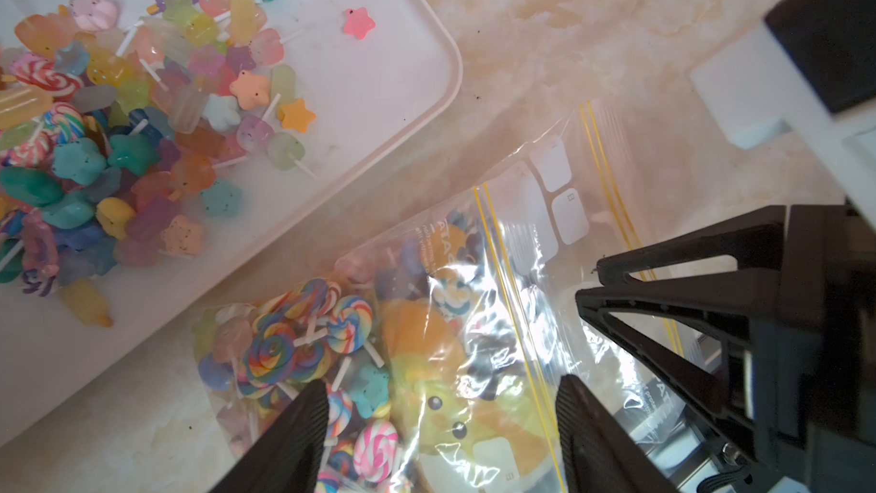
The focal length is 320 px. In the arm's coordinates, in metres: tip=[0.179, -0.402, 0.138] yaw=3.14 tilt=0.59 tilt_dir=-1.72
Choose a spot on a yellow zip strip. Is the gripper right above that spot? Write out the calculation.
Yellow zip strip: pixel (493, 256)
Spot straight below the gripper: (425, 331)
Error right in the image ≈ 0.035 m
Error up in the image ≈ 0.035 m
Image right, in the arm's axes = (cos(yaw), sin(yaw)) = (cos(3.14), sin(3.14)) = (-1.000, 0.002)
Image up, in the arm's axes = (-sin(yaw), cos(yaw)) = (-0.002, -1.000)
Move = error right × image right + error up × image up = 0.035 × (-1.000, 0.002) + 0.035 × (-0.002, -1.000) = (-0.035, -0.035) m
New position = tip + move = (0.179, -0.402) + (-0.035, -0.035) = (0.144, -0.437) m
Length of the move = √((-0.035)² + (-0.035)²) = 0.049 m
Lined up (within 0.02 m)? 0.049 ≥ 0.02, so no
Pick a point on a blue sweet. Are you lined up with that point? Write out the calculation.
Blue sweet: pixel (80, 164)
Spot straight below the gripper: (425, 331)
Error right in the image ≈ -0.189 m
Error up in the image ≈ 0.084 m
Image right, in the arm's axes = (cos(yaw), sin(yaw)) = (cos(3.14), sin(3.14)) = (-1.000, 0.002)
Image up, in the arm's axes = (-sin(yaw), cos(yaw)) = (-0.002, -1.000)
Move = error right × image right + error up × image up = -0.189 × (-1.000, 0.002) + 0.084 × (-0.002, -1.000) = (0.189, -0.084) m
New position = tip + move = (0.179, -0.402) + (0.189, -0.084) = (0.368, -0.486) m
Length of the move = √(0.189² + (-0.084)²) = 0.207 m
Lined up (within 0.02 m)? 0.207 ≥ 0.02, so no
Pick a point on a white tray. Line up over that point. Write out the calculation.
White tray: pixel (378, 84)
Spot straight below the gripper: (425, 331)
Error right in the image ≈ -0.030 m
Error up in the image ≈ 0.146 m
Image right, in the arm's axes = (cos(yaw), sin(yaw)) = (cos(3.14), sin(3.14)) = (-1.000, 0.002)
Image up, in the arm's axes = (-sin(yaw), cos(yaw)) = (-0.002, -1.000)
Move = error right × image right + error up × image up = -0.030 × (-1.000, 0.002) + 0.146 × (-0.002, -1.000) = (0.030, -0.146) m
New position = tip + move = (0.179, -0.402) + (0.030, -0.146) = (0.209, -0.548) m
Length of the move = √(0.030² + (-0.146)²) = 0.149 m
Already lined up (within 0.02 m)? 0.149 ≥ 0.02, so no
